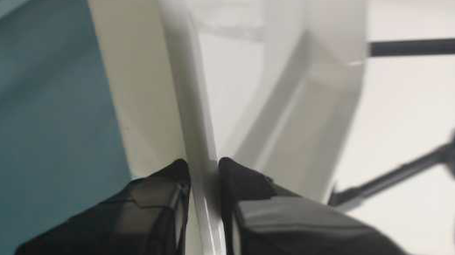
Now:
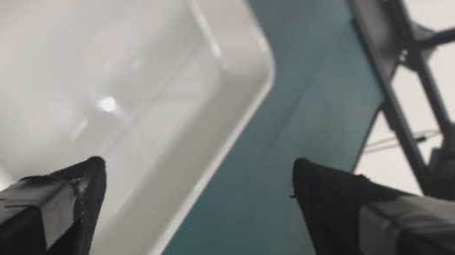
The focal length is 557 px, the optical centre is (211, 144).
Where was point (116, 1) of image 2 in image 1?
out of view
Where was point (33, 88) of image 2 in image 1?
out of view
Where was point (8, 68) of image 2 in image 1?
out of view
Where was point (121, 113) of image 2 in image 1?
out of view
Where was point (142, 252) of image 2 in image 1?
out of view
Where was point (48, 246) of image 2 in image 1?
on the gripper
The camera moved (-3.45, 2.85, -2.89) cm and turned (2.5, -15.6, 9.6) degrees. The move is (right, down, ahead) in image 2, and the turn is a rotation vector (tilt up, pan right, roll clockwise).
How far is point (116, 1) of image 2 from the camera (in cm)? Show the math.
Match in image 1: out of view, so can't triangulate
Depth: about 44.2 cm
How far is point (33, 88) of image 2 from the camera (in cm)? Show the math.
Match in image 1: out of view, so can't triangulate
Depth: about 37.6 cm
